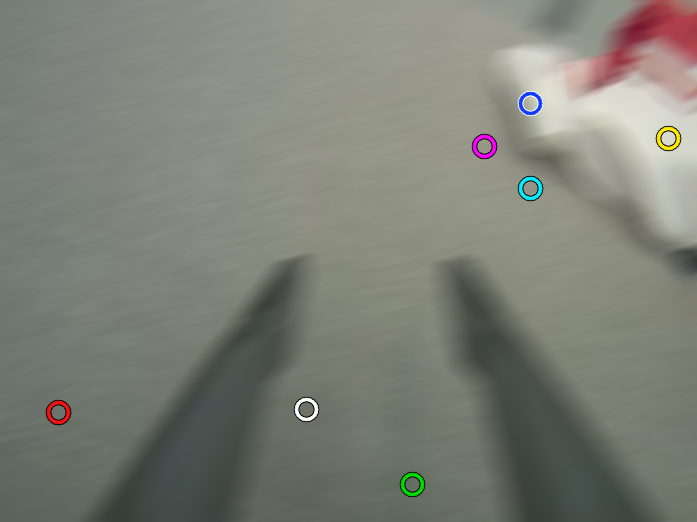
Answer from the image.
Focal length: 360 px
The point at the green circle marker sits 0.12 m from the camera.
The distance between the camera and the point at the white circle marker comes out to 0.12 m.
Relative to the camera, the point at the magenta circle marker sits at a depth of 0.19 m.
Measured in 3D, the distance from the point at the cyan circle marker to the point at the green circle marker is 0.15 m.
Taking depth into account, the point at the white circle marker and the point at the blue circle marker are 0.20 m apart.
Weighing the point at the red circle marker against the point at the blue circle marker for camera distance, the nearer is the point at the red circle marker.
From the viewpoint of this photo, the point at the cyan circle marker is 0.18 m away.
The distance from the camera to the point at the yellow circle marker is 0.17 m.
